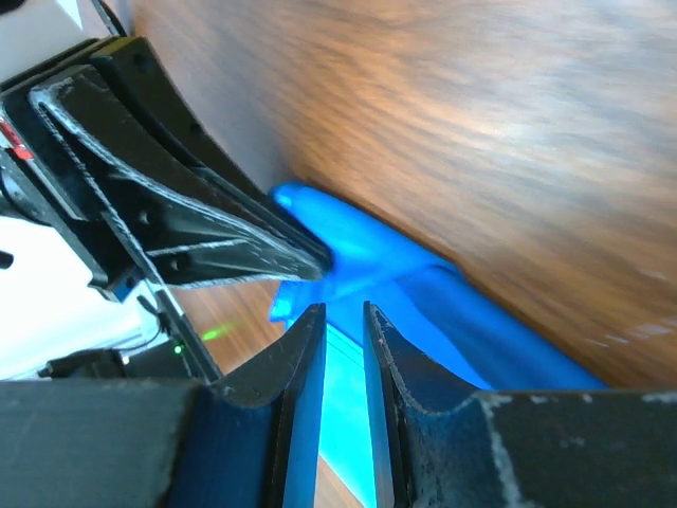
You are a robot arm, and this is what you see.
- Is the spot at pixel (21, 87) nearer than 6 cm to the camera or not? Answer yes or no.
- no
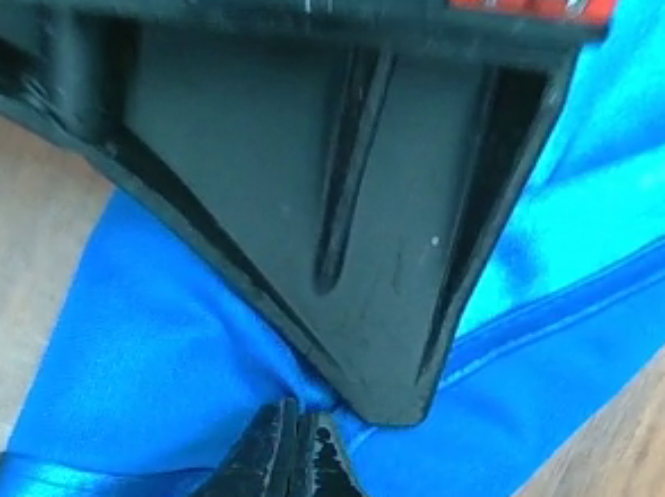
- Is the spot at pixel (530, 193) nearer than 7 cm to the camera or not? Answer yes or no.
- no
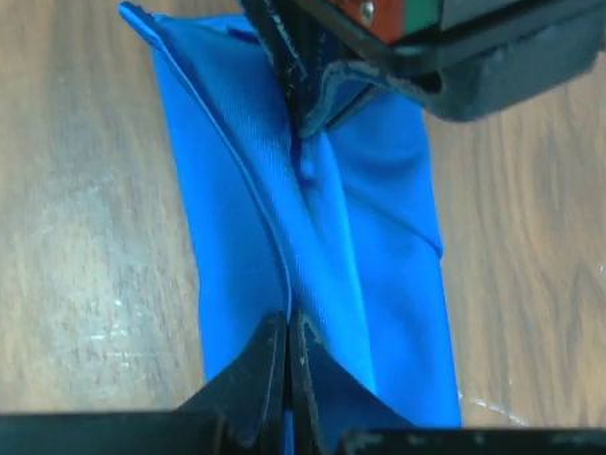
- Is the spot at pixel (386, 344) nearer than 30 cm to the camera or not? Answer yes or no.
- yes
